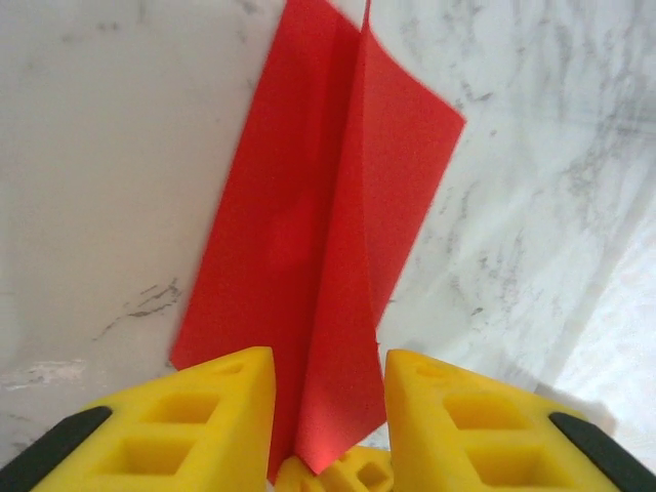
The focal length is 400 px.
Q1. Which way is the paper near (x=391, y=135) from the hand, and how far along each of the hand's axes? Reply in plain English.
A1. To get to the paper near (x=391, y=135): 2.0 centimeters to the right, 3.8 centimeters up and 6.9 centimeters forward.

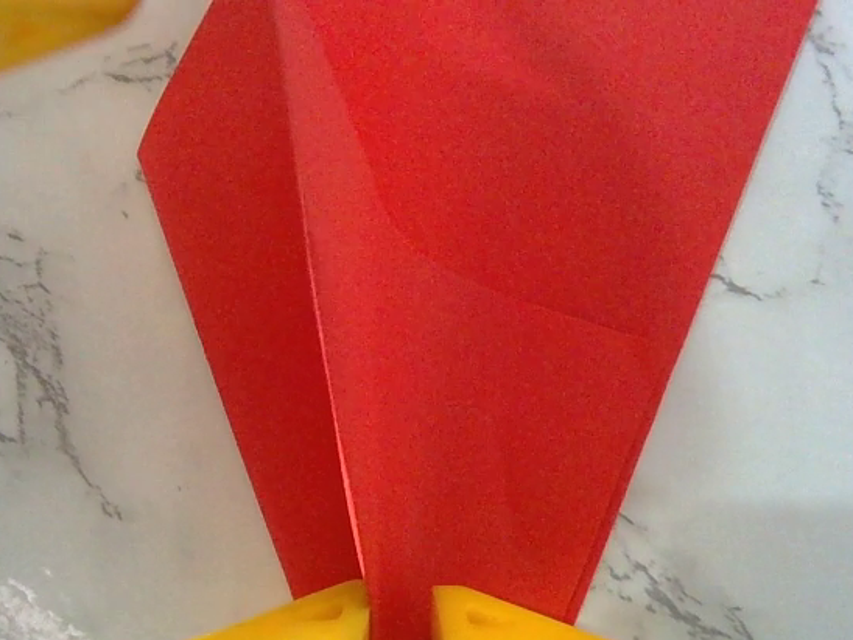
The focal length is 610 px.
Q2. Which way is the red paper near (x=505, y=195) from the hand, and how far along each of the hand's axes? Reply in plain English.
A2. To get to the red paper near (x=505, y=195): 1.6 centimeters to the right, 5.7 centimeters up and 3.3 centimeters forward.

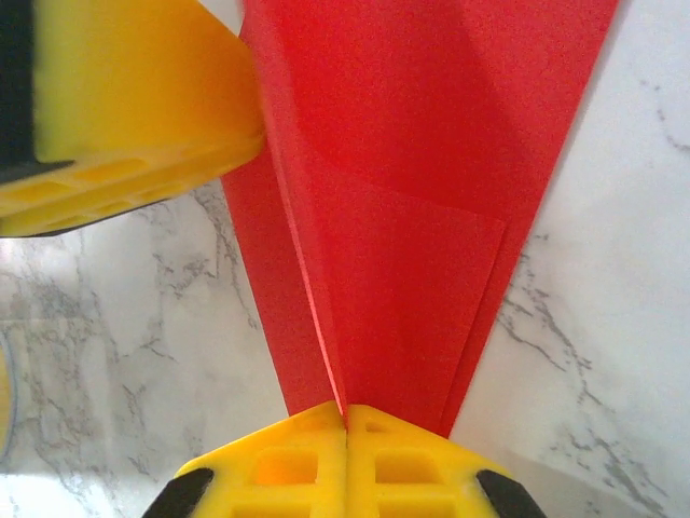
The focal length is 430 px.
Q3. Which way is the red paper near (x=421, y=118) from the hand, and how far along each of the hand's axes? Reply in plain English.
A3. To get to the red paper near (x=421, y=118): 1.5 centimeters to the right, 6.2 centimeters up and 2.6 centimeters forward.

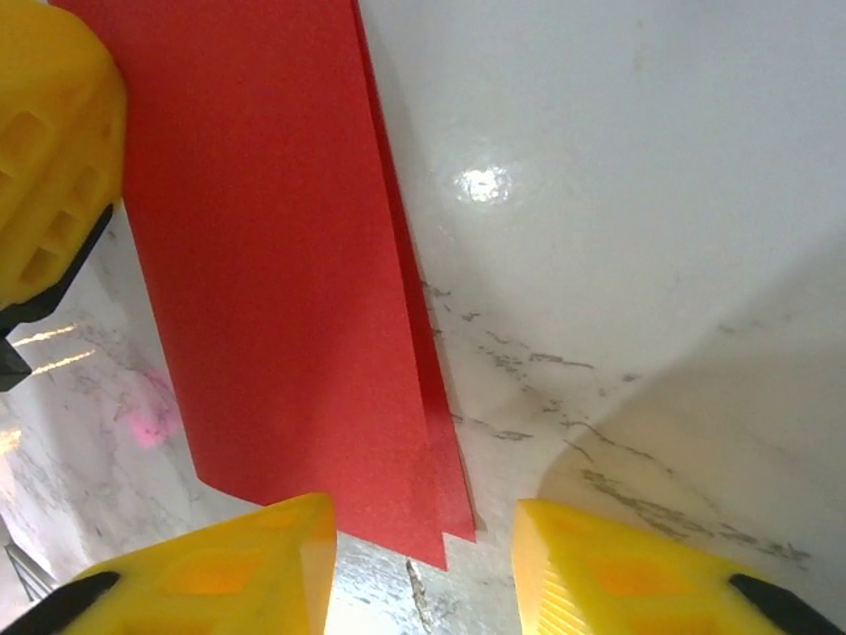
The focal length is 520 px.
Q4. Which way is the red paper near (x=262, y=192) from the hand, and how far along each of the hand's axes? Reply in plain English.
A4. To get to the red paper near (x=262, y=192): 3.4 centimeters to the left, 5.1 centimeters up and 3.8 centimeters forward.

